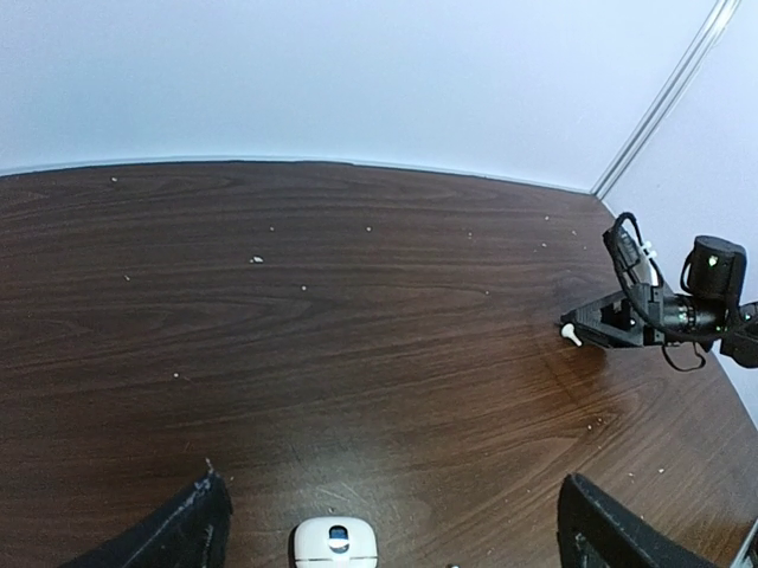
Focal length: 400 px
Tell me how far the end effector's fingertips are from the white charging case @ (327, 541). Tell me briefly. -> About 0.162 m from the white charging case.
